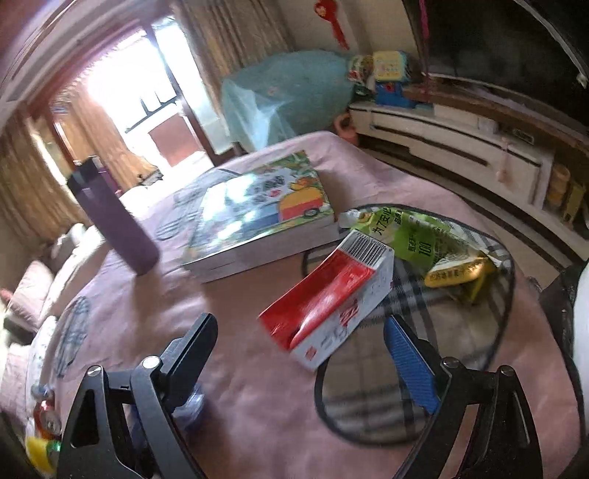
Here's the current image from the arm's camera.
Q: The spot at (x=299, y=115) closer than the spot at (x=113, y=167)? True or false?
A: True.
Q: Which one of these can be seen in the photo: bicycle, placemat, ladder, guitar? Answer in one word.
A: Placemat
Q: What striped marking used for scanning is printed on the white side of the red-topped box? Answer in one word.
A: Barcode
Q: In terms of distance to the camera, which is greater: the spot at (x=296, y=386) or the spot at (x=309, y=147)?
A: I'd go with the spot at (x=309, y=147).
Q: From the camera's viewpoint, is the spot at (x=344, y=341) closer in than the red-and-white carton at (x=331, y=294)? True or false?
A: False.
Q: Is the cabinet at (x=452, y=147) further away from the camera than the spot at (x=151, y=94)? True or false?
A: False.
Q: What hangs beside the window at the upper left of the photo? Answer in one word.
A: Curtains
